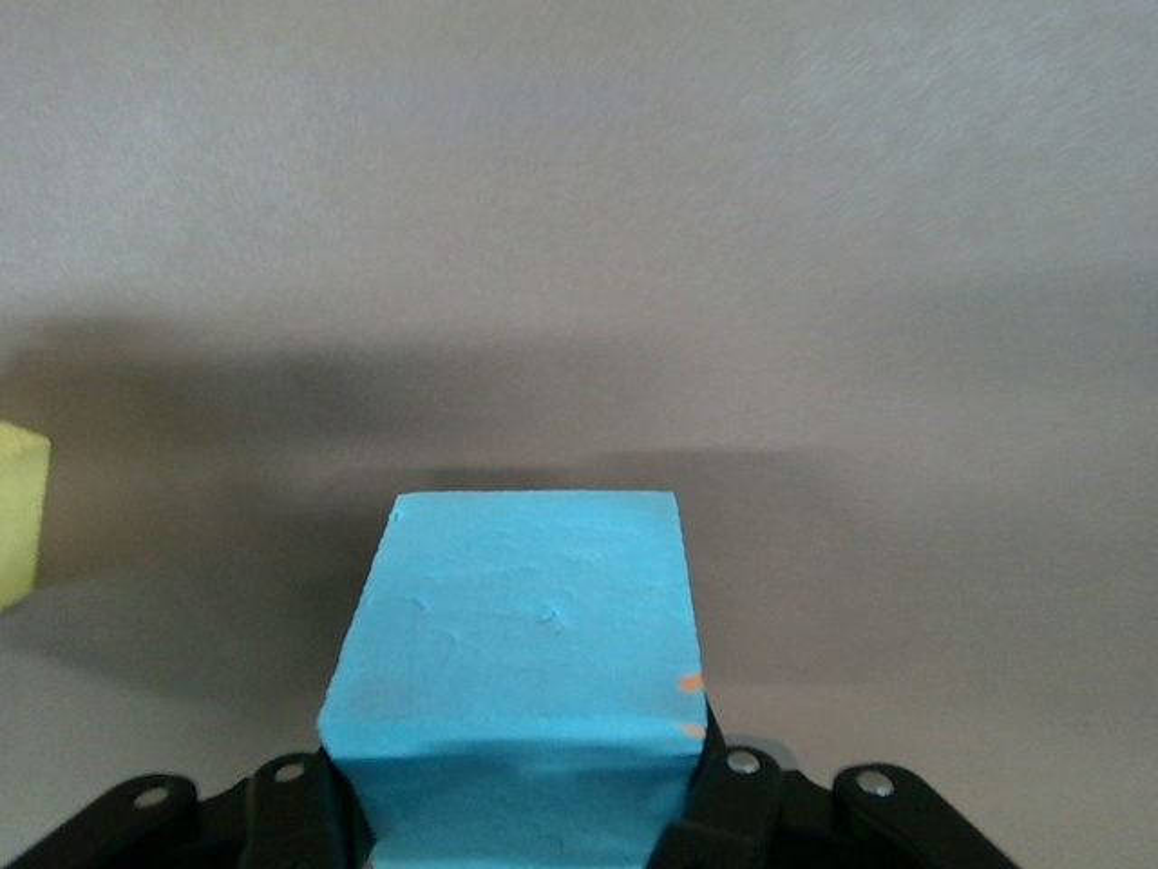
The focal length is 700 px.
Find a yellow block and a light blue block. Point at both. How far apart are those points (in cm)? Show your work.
Yellow block: pixel (22, 448), depth ≈ 22.2 cm
Light blue block: pixel (512, 719), depth ≈ 11.5 cm
Gap in the image plane ≈ 17.3 cm
Depth gap = 22.2 - 11.5 = 10.7 cm
Straight-line distance = √(gap in the image plane² + depth gap²) = √(17.3² + 10.7²) = 20.3 cm
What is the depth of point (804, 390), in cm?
20.6
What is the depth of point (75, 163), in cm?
20.5
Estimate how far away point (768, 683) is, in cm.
23.4
